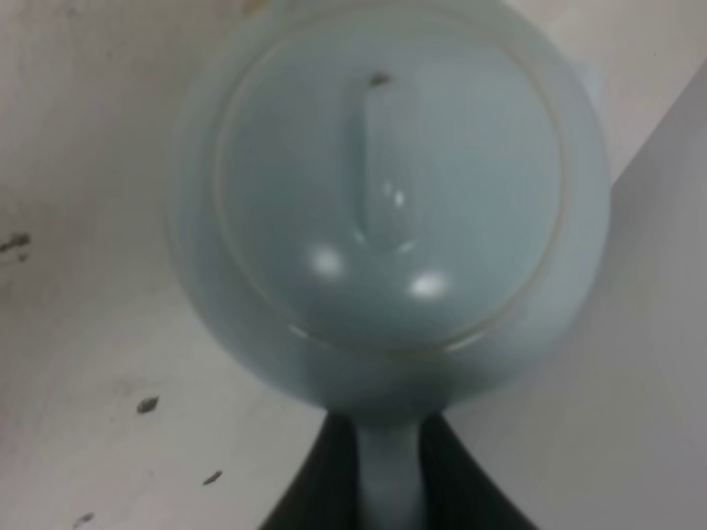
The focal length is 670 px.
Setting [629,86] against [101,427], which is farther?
[629,86]

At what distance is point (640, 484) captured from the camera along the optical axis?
0.46m

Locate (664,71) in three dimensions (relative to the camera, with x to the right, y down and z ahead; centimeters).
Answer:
(16.2, -10.3, 35.7)

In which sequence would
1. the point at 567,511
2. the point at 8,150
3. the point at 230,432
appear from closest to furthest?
1. the point at 8,150
2. the point at 230,432
3. the point at 567,511

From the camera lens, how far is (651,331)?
1.484ft

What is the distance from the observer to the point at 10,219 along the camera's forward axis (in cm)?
19.3

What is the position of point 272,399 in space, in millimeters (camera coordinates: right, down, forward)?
(-43, 68, 345)

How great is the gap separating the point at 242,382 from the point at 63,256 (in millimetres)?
127

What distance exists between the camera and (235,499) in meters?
0.40

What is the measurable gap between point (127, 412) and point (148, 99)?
14.4 centimetres

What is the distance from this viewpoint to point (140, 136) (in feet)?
0.66

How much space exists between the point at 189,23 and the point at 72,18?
31 mm

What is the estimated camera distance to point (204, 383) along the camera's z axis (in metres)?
0.30

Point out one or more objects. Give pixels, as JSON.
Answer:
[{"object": "blue porcelain teapot", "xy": [388, 200]}]

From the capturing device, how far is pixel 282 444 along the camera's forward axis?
0.39 meters

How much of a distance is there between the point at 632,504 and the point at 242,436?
282 millimetres

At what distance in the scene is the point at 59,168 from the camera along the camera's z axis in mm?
192

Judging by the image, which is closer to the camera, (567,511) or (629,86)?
(629,86)
